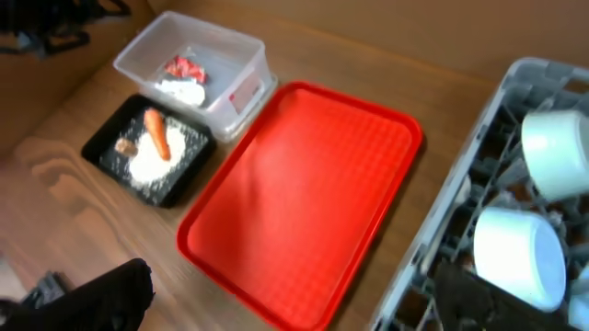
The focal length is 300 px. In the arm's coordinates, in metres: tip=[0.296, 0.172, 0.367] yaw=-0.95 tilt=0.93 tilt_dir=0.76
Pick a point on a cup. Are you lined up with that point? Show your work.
Cup: at (555, 130)
Where the gripper would land if it went straight down: (341, 312)
Gap right in the image ≈ 0.270 m
Gap up in the image ≈ 0.190 m
Image right, in the arm's axes = (cos(yaw), sin(yaw)) = (cos(-0.95), sin(-0.95)) = (0.582, -0.813)
Image up, in the arm's axes = (-sin(yaw), cos(yaw)) = (0.813, 0.582)
Move = gap right × image right + gap up × image up = 0.270 × (0.582, -0.813) + 0.190 × (0.813, 0.582) = (0.312, -0.109) m
Target = tip + move = (0.296, 0.172) + (0.312, -0.109) = (0.608, 0.063) m
Length of the move = √(0.312² + (-0.109)²) = 0.330 m
Lined up (within 0.02 m)? 0.330 ≥ 0.02, so no
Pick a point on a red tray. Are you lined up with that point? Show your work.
Red tray: at (279, 226)
Where the gripper would land if it went straight down: (341, 312)
Gap right in the image ≈ -0.094 m
Gap up in the image ≈ 0.130 m
Image right, in the arm's axes = (cos(yaw), sin(yaw)) = (cos(-0.95), sin(-0.95)) = (0.582, -0.813)
Image up, in the arm's axes = (-sin(yaw), cos(yaw)) = (0.813, 0.582)
Move = gap right × image right + gap up × image up = -0.094 × (0.582, -0.813) + 0.130 × (0.813, 0.582) = (0.051, 0.152) m
Target = tip + move = (0.296, 0.172) + (0.051, 0.152) = (0.347, 0.324) m
Length of the move = √(0.051² + 0.152²) = 0.160 m
Lined up (within 0.02 m)? 0.160 ≥ 0.02, so no
